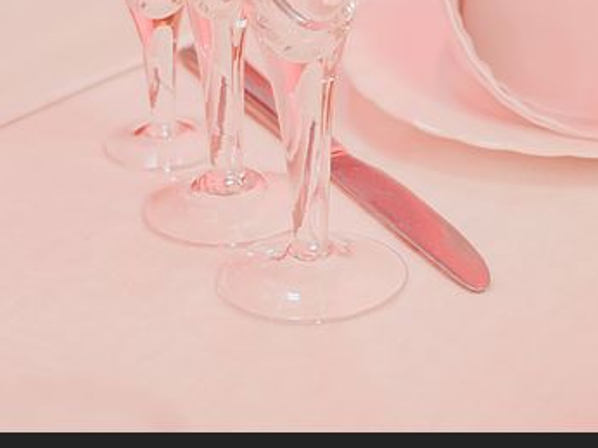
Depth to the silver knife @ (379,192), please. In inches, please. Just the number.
41.4
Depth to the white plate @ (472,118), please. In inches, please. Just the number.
42.9
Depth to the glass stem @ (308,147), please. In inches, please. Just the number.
38.3
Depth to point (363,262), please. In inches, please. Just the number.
39.4
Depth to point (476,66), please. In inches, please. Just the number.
42.8
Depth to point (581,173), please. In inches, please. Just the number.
42.2
